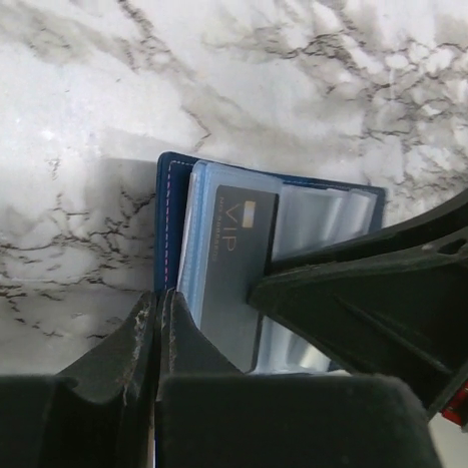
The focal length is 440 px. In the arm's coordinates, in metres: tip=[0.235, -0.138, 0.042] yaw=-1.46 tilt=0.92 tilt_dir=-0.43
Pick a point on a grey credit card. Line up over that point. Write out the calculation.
Grey credit card: pixel (247, 207)
Where the gripper would land: (123, 285)
Error right in the picture: about 0.046 m
Error up in the picture: about 0.030 m
Picture right, in the arm's axes = (cos(yaw), sin(yaw)) = (cos(-1.46), sin(-1.46)) = (0.111, -0.994)
Picture up, in the arm's axes = (-sin(yaw), cos(yaw)) = (0.994, 0.111)
Move = error right * picture right + error up * picture up = 0.046 * (0.111, -0.994) + 0.030 * (0.994, 0.111) = (0.035, -0.042) m
Target = tip + move = (0.235, -0.138) + (0.035, -0.042) = (0.270, -0.180) m
Distance to move = sqrt(0.035^2 + (-0.042)^2) = 0.055 m
Lined up to begin with (within 0.02 m)? 0.055 >= 0.02, so no
